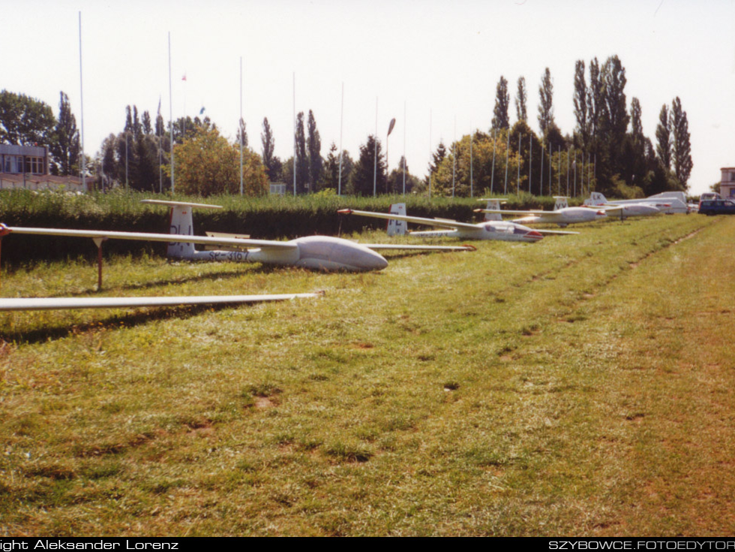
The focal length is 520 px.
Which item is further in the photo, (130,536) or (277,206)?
(277,206)

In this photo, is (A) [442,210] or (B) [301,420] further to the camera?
(A) [442,210]

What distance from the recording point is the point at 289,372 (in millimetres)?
5400

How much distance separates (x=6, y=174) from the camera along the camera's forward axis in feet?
137

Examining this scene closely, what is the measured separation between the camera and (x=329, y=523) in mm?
2956

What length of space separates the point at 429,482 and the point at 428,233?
17.8 metres

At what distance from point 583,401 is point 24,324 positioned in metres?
6.73

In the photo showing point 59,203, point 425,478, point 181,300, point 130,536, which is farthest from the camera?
point 59,203

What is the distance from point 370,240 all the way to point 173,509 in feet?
55.3

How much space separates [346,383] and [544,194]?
59293 mm

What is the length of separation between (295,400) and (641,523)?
2803 mm

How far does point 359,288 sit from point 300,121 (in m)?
69.1

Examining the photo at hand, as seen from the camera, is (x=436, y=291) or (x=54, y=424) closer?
(x=54, y=424)

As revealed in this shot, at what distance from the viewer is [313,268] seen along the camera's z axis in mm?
12426

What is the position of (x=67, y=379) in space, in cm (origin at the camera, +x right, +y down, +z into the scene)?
(-284, 98, 494)

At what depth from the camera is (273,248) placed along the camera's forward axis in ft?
41.6

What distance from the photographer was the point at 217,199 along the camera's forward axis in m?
19.1

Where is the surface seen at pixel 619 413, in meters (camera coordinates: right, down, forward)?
(2.18, 1.18, 4.52)

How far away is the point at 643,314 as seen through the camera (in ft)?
27.2

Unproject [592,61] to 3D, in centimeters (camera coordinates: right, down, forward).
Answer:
(3005, -2860, 7015)

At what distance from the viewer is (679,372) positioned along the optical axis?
560 centimetres

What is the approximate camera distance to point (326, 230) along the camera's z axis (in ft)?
71.0

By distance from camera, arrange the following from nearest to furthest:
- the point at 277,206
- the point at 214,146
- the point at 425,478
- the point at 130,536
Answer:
the point at 130,536, the point at 425,478, the point at 277,206, the point at 214,146
